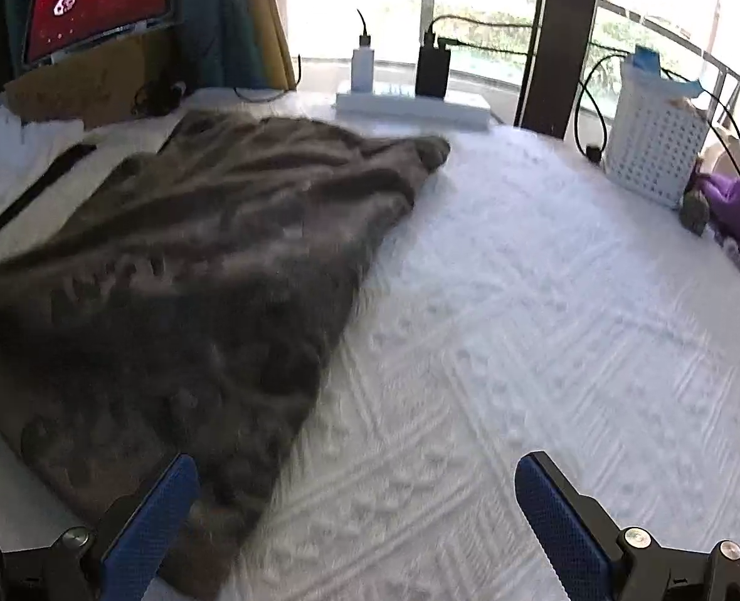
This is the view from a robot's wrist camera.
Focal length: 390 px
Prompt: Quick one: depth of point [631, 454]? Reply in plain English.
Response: 14 cm from the camera.

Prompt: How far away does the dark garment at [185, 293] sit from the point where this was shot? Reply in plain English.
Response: 17 cm, roughly.

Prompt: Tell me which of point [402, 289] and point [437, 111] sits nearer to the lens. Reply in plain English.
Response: Going with point [402, 289].

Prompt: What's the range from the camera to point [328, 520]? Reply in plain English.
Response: The depth is 12 cm.

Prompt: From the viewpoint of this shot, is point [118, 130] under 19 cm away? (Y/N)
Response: N

